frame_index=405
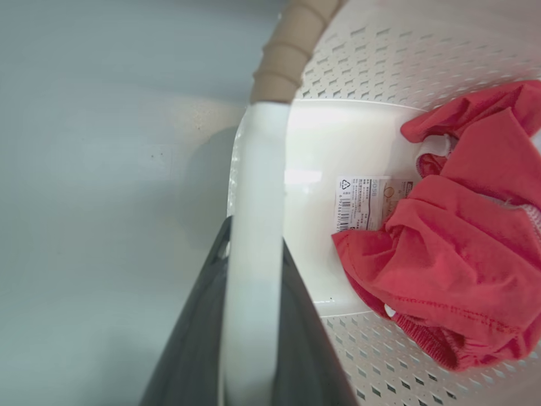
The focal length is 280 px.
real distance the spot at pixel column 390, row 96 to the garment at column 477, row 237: 0.114 m
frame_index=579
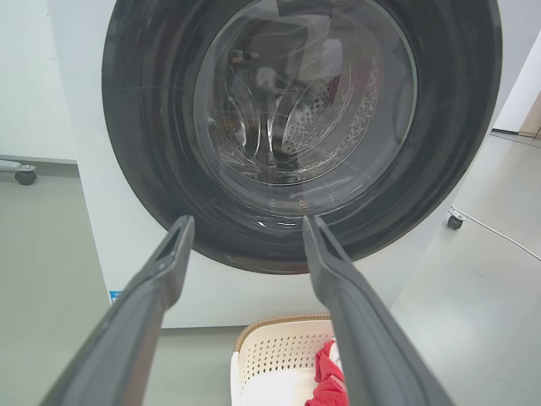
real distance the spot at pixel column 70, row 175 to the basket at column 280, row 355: 0.948 m
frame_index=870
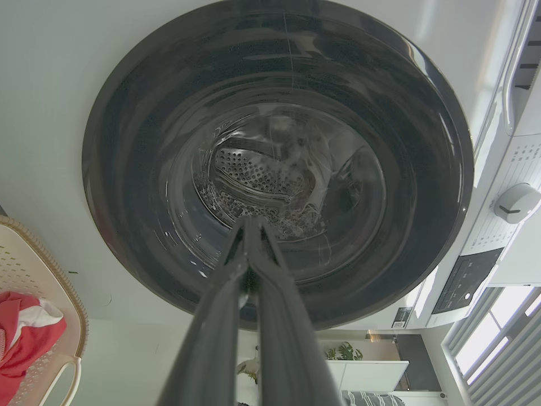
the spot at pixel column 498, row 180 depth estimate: 0.397 m
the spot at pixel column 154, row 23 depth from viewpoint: 0.276 m
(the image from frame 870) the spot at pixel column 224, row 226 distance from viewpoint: 0.458 m
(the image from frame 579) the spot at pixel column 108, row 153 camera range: 0.357 m
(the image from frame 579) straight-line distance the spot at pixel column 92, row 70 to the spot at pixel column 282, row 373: 0.576 m
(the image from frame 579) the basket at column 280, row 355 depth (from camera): 0.520 m
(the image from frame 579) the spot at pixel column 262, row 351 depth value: 0.517 m
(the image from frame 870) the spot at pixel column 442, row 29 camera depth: 0.282 m
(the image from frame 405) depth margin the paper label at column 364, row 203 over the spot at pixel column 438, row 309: 0.068 m
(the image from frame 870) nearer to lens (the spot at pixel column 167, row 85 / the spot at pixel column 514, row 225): the spot at pixel column 167, row 85
